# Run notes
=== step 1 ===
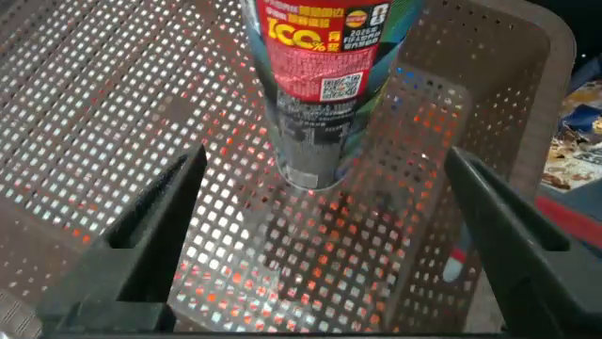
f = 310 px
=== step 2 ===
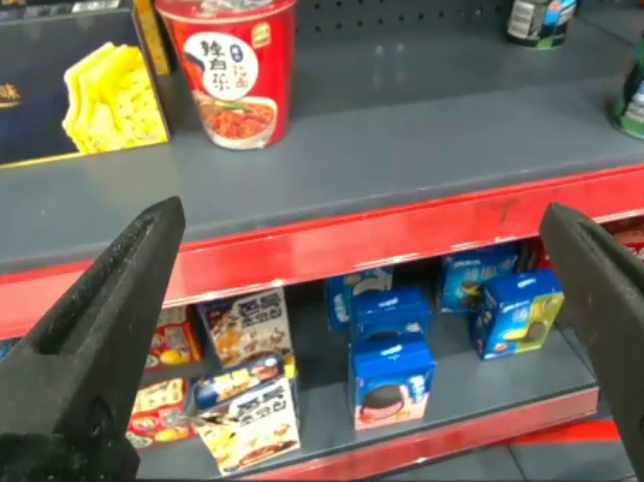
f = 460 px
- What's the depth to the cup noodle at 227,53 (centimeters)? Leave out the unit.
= 30.9
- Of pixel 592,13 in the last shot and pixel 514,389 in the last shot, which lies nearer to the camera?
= pixel 592,13 in the last shot
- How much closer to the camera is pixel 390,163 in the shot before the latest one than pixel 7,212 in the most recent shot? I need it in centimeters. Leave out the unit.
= 4.5
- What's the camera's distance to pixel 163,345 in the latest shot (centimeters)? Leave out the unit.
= 65.2
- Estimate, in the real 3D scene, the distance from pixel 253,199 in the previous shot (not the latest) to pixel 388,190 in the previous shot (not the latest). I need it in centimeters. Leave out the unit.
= 11.7
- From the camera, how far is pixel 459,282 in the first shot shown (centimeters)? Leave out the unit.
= 19.5
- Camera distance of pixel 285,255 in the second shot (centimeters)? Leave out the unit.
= 30.5
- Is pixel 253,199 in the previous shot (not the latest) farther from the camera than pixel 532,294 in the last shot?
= no
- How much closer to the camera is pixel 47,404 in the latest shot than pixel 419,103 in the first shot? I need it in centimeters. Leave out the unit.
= 21.9
